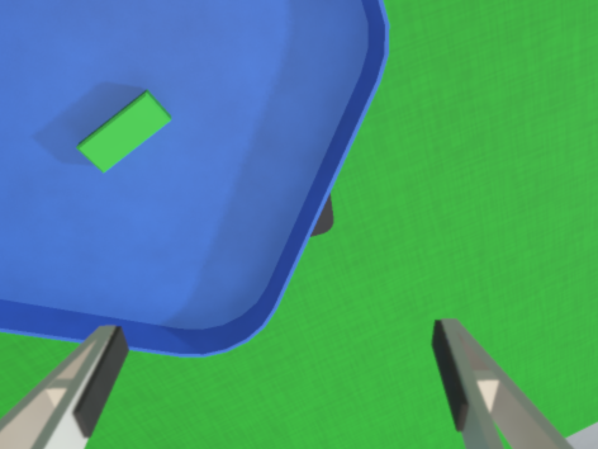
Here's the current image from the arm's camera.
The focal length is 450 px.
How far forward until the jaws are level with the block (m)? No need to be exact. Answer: The block is 0.19 m ahead.
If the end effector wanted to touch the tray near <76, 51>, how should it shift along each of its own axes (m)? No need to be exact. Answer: 0.13 m to the left, 0.02 m up and 0.20 m forward, gripper frame.
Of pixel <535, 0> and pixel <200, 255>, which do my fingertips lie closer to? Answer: It's pixel <200, 255>.
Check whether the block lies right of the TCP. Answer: No.
